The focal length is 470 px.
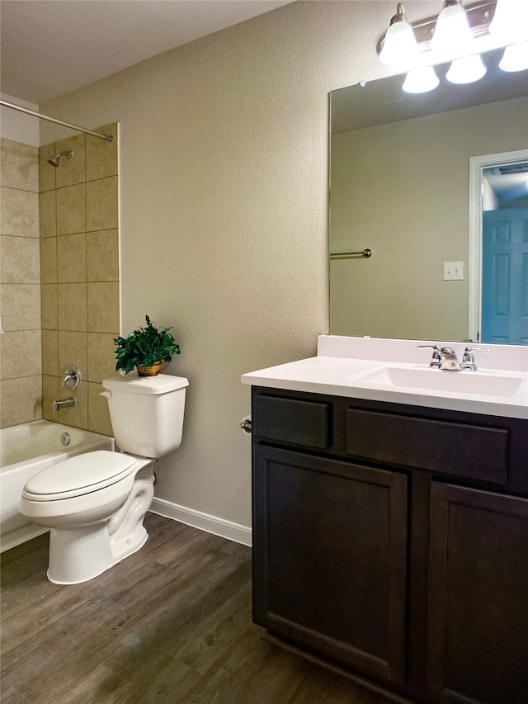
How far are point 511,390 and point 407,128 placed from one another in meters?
0.99

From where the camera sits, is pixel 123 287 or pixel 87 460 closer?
pixel 87 460

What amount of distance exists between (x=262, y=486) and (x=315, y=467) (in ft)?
0.67

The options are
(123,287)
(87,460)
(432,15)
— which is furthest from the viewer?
(123,287)

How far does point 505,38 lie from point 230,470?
192 cm

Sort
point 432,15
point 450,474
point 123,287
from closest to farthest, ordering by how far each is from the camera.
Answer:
point 450,474 < point 432,15 < point 123,287

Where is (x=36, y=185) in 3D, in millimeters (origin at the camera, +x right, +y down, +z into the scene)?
(-1405, -1030, 2883)

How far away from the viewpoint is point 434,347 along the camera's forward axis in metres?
1.57

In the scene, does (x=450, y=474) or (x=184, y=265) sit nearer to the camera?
(x=450, y=474)

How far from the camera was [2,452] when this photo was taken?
2.65 meters

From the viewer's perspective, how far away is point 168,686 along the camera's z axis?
1348 millimetres

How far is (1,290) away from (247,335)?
165 centimetres

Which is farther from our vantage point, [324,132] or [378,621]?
[324,132]

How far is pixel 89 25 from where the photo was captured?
201cm

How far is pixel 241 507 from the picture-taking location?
2.15 meters

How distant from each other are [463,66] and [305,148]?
0.60 metres

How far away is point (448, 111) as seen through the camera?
1597mm

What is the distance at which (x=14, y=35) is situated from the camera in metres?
2.08

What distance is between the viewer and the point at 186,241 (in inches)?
87.8

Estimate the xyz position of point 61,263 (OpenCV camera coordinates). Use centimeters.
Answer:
(-121, -53, 279)

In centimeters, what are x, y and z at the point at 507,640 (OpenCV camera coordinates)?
(56, 67, 108)

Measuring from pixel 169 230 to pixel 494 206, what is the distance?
1.44 m

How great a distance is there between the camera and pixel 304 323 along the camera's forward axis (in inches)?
75.0
